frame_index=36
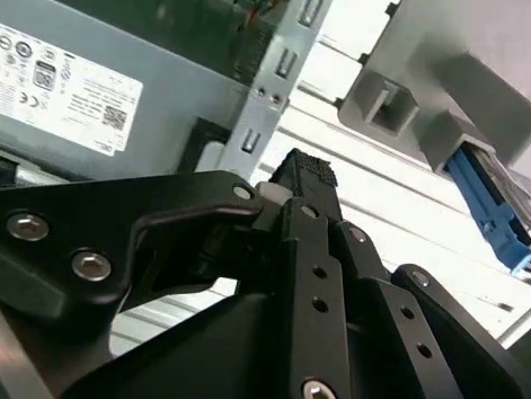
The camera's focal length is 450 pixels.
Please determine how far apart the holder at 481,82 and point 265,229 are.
approx 24.7 centimeters

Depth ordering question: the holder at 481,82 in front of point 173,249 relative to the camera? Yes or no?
no

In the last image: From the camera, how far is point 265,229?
Maybe 11.2 centimeters.

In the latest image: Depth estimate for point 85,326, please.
The depth is 7.0 centimeters.

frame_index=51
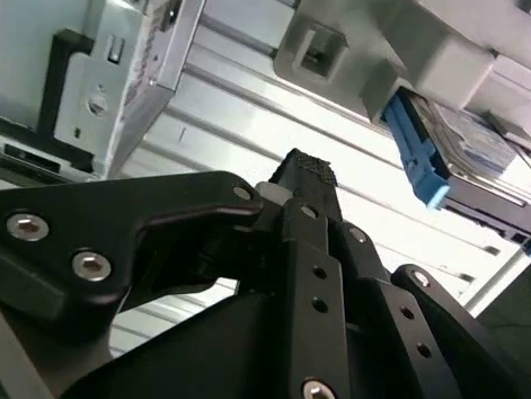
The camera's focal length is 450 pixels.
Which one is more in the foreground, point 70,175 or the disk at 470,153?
Point 70,175, it seems.

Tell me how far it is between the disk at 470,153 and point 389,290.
It's about 18.2 centimeters.

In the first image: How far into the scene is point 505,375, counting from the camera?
About 9.4 centimeters from the camera.

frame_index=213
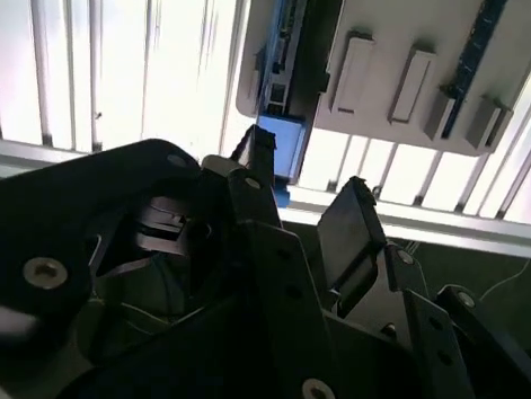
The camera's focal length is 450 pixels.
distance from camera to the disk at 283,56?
Depth: 18.0 centimeters.

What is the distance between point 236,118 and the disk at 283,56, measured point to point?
Just about 18.1 centimeters.

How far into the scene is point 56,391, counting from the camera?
Approximately 6.4 centimeters.

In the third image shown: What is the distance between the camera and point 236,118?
Roughly 35.8 centimeters from the viewpoint.

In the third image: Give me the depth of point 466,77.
It's roughly 31.0 centimeters from the lens.

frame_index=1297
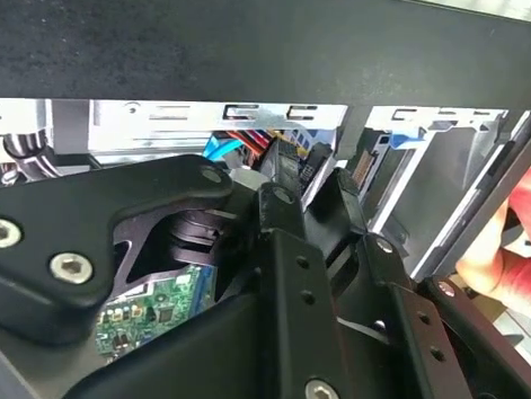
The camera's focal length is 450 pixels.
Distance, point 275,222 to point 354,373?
approx 4.2 centimeters

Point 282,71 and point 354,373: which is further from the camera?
Point 282,71, it's more distant.

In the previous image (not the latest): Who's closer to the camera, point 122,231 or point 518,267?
Point 122,231 is closest.

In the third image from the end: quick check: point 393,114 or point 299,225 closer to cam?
Point 299,225 sits closer.

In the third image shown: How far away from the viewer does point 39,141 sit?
36.8 centimeters.

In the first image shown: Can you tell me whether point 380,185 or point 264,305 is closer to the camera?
Point 264,305 is nearer the lens.

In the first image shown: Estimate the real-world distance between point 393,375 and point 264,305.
Around 2.8 centimeters.

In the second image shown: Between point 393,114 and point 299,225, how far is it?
Estimated: 21.5 centimeters.

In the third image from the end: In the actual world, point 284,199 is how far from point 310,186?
Roughly 1.6 centimeters in a straight line.

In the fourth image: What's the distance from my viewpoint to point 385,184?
Roughly 22.5 centimeters from the viewpoint.

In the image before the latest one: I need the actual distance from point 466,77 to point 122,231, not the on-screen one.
About 28.6 centimeters.

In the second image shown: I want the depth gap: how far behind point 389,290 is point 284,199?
My estimate is 3.4 centimeters.

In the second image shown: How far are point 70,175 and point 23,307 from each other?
Estimated: 16.0 centimeters.

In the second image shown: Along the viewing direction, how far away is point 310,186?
The depth is 14.9 centimeters.

